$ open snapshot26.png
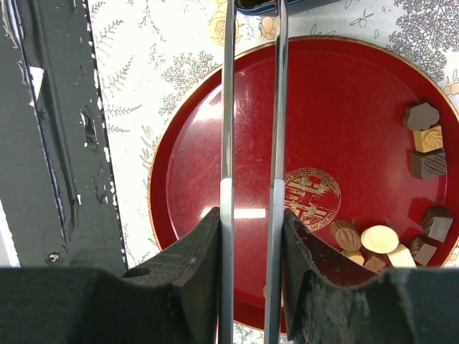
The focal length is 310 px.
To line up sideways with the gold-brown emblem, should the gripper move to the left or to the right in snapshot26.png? right
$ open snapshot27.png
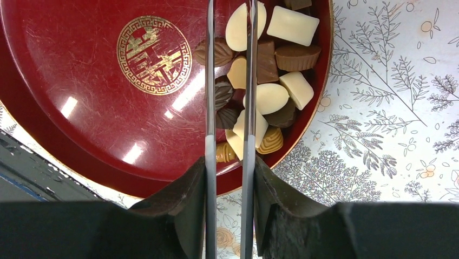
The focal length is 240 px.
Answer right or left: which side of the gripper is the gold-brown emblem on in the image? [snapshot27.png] left
